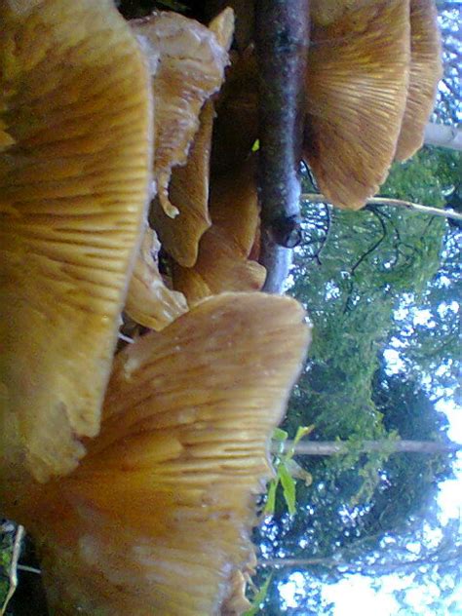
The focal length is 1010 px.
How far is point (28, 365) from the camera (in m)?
0.249
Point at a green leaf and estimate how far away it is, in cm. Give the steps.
Location: (288, 487)
Edge pixels: (282, 462), (293, 514)
Size in the image = √((293 − 282)² + (514 − 462)²) = 53 px
Real size ≈ 2.6 cm
Depth = focal length × real size ÷ size in the image = 1010 × 2.6 ÷ 53 = 49.5 cm
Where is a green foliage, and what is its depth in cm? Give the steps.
Location: (286, 472)
Edge pixels: (272, 515), (298, 427)
Size in the image = √((298 − 272)² + (515 − 427)²) = 92 px
Real size ≈ 4.5 cm
Depth = focal length × real size ÷ size in the image = 1010 × 4.5 ÷ 92 = 49.4 cm
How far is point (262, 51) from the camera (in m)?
0.304
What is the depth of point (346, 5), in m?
0.313
